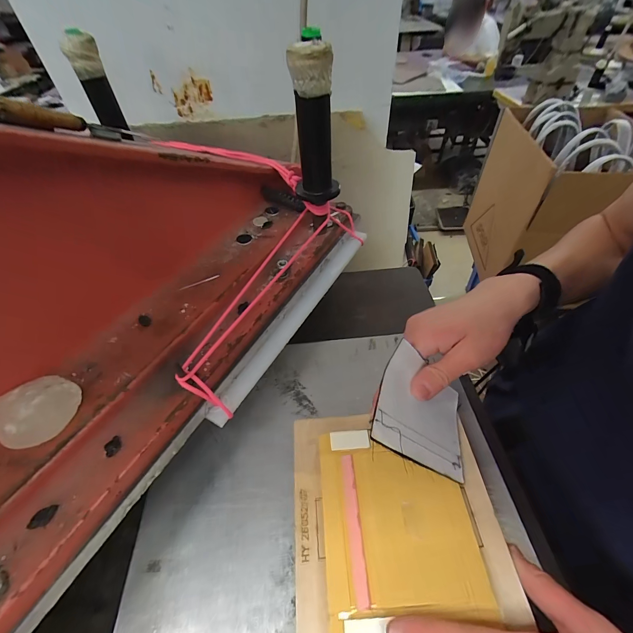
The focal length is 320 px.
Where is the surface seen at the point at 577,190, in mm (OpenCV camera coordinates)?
(828, -398, 1002)

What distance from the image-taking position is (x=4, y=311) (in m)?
0.214

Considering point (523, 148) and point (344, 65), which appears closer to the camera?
point (344, 65)

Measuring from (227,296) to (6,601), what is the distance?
235 millimetres

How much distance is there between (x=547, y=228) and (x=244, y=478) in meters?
1.230

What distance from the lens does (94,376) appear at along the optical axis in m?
0.244

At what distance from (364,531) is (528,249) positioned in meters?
1.196

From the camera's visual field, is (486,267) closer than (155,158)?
No

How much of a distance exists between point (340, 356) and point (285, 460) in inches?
5.12

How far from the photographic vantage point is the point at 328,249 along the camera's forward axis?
0.401 m

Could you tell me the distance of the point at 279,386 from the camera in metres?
0.357

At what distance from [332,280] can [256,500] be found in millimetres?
250

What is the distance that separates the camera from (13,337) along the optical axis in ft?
0.727

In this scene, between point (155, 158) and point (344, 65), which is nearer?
point (155, 158)

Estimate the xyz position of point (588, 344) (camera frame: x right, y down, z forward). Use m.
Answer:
(0.255, 0.027, 0.297)

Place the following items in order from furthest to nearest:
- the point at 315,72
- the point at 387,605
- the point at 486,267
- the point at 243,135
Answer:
the point at 486,267
the point at 243,135
the point at 315,72
the point at 387,605

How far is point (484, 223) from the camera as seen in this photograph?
146.7 cm

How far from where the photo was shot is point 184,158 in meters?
0.261

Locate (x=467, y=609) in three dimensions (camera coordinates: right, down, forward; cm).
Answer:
(9.9, 19.3, 20.8)

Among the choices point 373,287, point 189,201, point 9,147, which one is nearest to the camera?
point 9,147

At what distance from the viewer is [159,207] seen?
0.269 m

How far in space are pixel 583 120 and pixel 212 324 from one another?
1.682 meters

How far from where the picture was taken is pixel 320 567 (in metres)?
0.232
